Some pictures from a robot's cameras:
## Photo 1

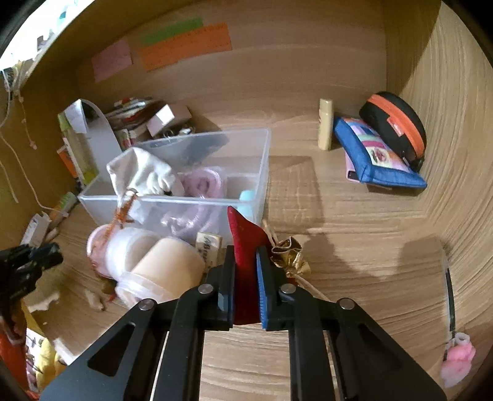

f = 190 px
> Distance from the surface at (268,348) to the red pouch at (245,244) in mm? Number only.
96
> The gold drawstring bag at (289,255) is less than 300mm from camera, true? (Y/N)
Y.
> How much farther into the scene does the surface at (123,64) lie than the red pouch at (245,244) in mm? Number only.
181
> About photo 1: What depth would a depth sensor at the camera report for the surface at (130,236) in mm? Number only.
150
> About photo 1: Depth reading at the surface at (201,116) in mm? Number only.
387
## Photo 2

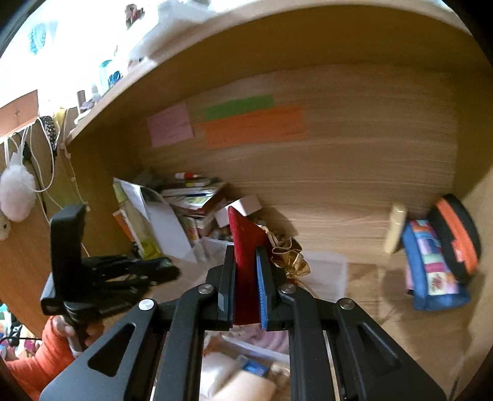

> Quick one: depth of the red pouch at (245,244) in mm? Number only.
119
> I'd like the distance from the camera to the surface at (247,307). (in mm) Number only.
99
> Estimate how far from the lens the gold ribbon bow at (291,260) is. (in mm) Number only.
138
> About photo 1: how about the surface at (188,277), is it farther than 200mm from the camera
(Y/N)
N.
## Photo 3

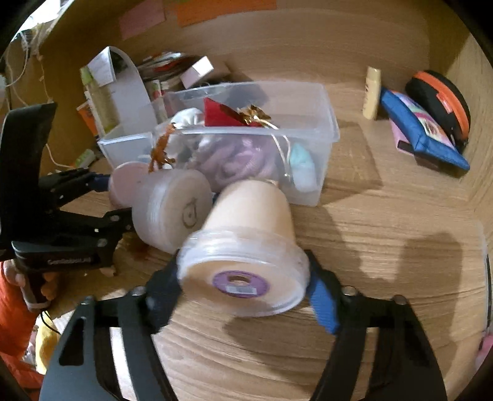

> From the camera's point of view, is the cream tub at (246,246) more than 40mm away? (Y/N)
Y.
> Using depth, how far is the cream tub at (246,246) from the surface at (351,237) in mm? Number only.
107
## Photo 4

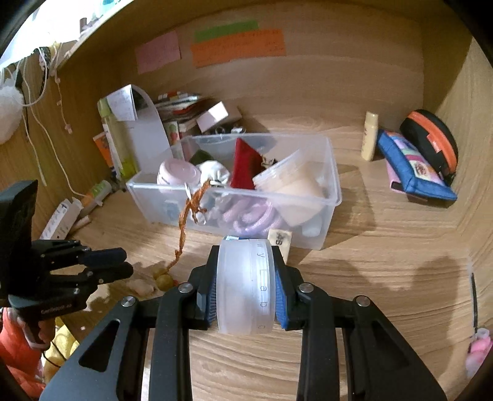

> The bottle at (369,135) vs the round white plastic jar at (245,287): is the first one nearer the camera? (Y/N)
N.
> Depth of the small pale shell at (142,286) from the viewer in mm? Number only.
188
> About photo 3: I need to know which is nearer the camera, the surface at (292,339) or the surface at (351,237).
surface at (292,339)
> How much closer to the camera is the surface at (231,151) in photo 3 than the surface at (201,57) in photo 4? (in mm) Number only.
187
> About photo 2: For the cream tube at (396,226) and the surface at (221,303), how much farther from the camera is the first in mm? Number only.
179
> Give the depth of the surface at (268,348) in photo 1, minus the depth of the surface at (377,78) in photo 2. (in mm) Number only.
-72
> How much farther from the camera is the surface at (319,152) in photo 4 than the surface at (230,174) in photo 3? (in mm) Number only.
114
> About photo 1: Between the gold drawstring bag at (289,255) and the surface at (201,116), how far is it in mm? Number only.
365
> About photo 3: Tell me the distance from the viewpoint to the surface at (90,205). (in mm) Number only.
224
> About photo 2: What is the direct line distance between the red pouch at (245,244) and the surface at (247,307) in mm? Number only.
40
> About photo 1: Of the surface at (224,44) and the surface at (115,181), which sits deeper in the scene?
surface at (224,44)
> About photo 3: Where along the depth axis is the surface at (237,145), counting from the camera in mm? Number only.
135
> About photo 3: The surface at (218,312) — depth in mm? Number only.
115
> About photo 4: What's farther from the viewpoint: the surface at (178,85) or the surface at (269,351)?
surface at (178,85)
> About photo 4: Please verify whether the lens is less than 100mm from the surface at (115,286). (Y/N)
N.
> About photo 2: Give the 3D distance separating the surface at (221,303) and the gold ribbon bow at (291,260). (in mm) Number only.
79
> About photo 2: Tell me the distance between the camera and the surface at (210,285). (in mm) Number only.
82
